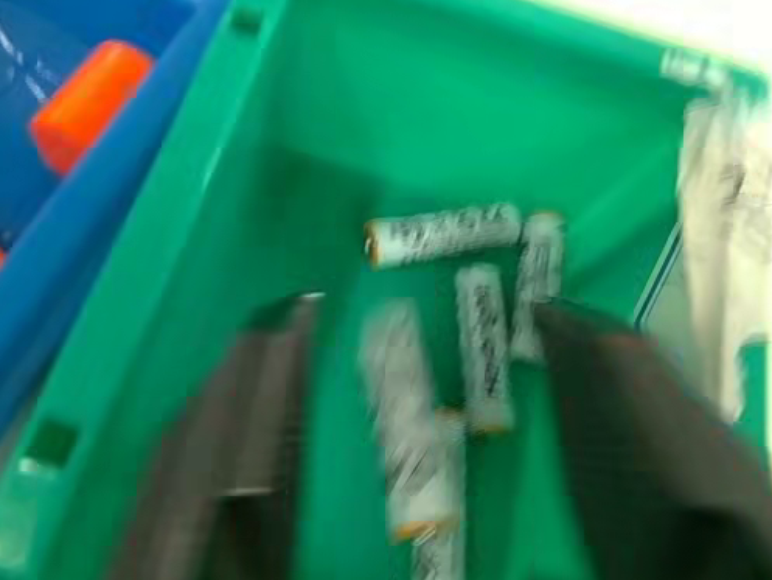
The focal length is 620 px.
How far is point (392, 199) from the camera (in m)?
0.201
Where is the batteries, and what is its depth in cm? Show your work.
Pixel: (441, 234)
Edges: (441, 210), (447, 255)
Size in pixels = √((447 − 441)² + (255 − 210)²) = 45 px
Real size ≈ 1.4 cm
Depth = focal length × real size / size in pixels = 620 × 1.4 / 45 = 19.3 cm
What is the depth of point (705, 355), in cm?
11.1
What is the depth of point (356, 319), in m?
0.186
